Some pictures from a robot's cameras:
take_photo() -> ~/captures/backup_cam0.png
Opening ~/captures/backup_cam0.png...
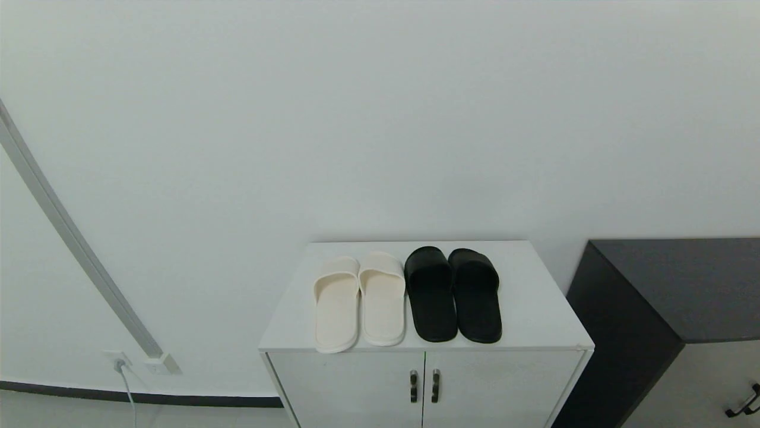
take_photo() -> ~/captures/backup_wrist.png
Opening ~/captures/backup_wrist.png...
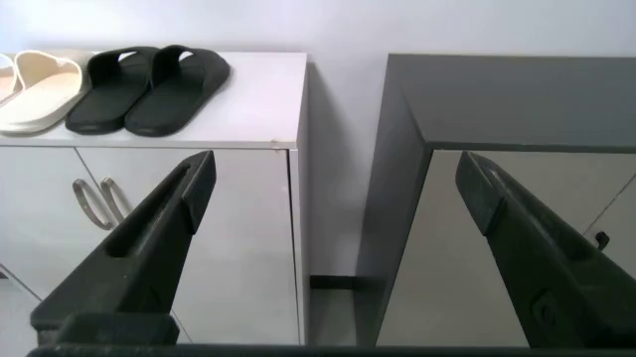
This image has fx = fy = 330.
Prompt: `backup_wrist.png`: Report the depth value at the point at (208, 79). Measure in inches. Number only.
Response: 20.5

